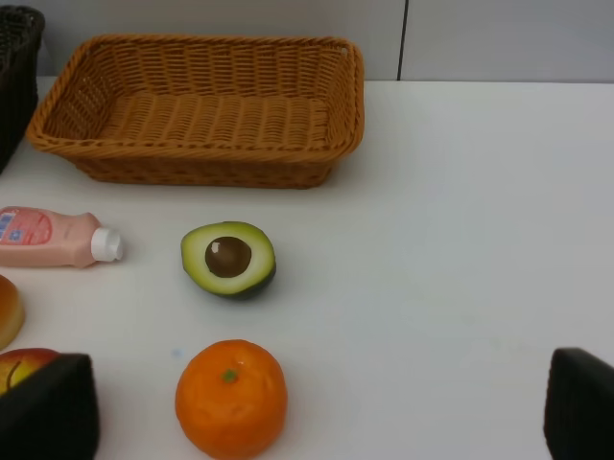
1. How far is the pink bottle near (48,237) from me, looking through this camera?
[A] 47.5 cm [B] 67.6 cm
A
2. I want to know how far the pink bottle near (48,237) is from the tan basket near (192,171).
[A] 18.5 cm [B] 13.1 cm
B
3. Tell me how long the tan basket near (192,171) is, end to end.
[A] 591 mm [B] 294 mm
B
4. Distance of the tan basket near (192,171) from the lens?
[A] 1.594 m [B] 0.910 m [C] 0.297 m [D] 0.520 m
D
